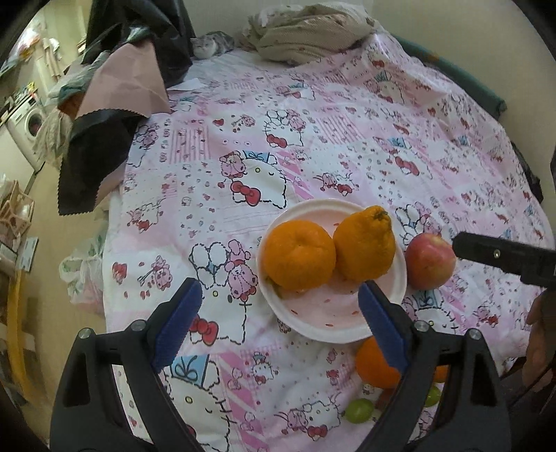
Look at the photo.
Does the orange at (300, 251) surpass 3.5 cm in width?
Yes.
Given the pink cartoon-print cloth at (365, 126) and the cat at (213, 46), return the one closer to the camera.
The nearer one is the pink cartoon-print cloth.
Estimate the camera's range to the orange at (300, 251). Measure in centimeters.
The depth is 21.4 cm.
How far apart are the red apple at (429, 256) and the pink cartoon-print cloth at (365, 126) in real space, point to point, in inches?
Estimated: 13.7 in.
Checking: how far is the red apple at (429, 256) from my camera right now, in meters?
Depth: 0.224 m.
